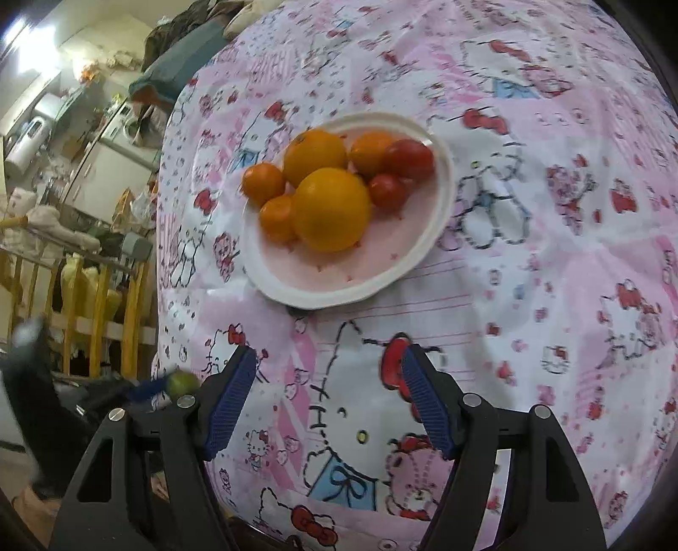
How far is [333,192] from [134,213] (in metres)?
2.009

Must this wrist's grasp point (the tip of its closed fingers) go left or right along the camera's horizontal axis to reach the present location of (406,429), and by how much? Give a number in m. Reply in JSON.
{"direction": "right", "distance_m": 0.047}

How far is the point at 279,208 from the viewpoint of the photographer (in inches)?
8.43

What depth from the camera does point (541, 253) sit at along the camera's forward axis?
0.123 m

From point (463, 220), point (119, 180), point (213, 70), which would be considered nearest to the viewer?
point (463, 220)

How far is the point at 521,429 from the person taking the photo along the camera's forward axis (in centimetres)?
5.7

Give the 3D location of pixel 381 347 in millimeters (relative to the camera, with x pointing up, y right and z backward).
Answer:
(-44, 35, -169)

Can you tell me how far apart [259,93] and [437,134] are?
1.088ft

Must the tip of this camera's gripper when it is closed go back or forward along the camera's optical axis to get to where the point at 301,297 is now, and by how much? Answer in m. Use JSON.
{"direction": "forward", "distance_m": 0.055}

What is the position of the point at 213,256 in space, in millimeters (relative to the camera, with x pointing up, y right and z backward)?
(29, -128, -271)

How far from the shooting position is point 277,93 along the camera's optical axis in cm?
33.1

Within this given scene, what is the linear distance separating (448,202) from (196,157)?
1.227 ft

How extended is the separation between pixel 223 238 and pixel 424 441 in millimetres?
264

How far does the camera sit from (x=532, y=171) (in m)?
0.133

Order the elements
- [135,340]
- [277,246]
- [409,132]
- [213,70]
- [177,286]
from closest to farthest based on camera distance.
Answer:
1. [409,132]
2. [277,246]
3. [177,286]
4. [213,70]
5. [135,340]

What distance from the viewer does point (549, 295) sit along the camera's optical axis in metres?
0.118

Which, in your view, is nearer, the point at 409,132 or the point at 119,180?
the point at 409,132

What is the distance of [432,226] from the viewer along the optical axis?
15.5 cm

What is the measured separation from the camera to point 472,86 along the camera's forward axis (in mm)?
173

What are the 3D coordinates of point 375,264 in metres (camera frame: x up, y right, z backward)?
(0.013, 0.033, -0.184)

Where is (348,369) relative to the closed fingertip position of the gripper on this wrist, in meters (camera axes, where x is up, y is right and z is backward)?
(-0.025, 0.013, -0.048)

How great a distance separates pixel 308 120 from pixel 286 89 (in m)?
0.129

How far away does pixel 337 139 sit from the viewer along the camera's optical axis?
0.209 meters

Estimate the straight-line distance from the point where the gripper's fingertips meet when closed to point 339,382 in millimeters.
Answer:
60

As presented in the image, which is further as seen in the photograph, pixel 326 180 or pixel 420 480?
pixel 326 180

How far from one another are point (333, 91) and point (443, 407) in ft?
1.064
